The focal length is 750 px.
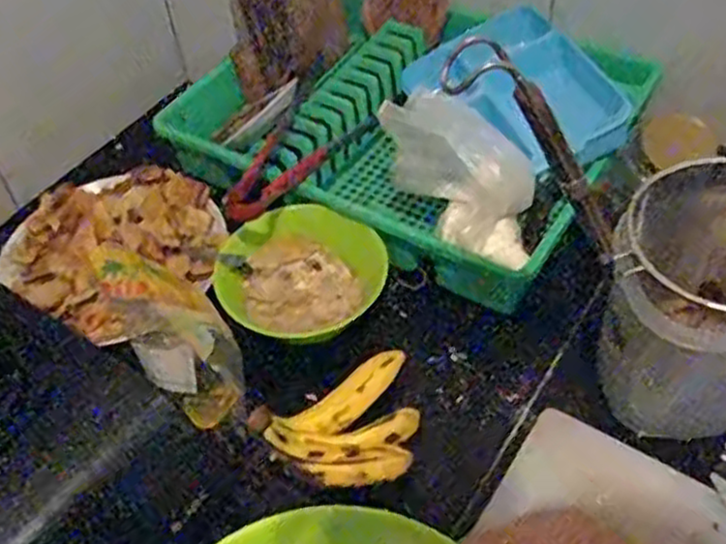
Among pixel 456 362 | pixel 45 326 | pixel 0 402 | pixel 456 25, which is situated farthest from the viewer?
pixel 456 25

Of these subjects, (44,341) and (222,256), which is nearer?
(44,341)

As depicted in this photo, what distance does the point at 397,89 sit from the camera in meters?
0.883

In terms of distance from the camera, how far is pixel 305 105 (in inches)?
33.40

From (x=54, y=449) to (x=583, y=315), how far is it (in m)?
0.436

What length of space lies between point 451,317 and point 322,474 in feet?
0.675

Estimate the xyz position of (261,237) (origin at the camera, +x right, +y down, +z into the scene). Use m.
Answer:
(-0.095, -0.032, 0.708)

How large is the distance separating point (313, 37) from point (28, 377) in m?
0.534

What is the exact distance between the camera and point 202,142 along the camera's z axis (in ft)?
2.501

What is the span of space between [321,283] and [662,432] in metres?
0.321

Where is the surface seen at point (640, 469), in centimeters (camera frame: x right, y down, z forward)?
(22.1, 15.8, 59.9)

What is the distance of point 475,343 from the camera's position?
685mm

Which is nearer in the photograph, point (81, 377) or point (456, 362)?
point (81, 377)

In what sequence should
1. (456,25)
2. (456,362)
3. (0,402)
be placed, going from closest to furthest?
1. (0,402)
2. (456,362)
3. (456,25)

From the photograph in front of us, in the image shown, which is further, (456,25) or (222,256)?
(456,25)

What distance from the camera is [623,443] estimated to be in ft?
2.013

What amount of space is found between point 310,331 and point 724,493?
0.349m

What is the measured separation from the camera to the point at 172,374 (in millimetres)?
591

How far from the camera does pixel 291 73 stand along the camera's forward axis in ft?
2.940

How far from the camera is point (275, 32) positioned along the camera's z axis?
0.871m

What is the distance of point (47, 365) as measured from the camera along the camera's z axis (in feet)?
1.927

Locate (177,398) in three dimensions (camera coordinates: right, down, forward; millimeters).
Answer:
(-146, 100, 593)

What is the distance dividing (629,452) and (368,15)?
0.633 meters
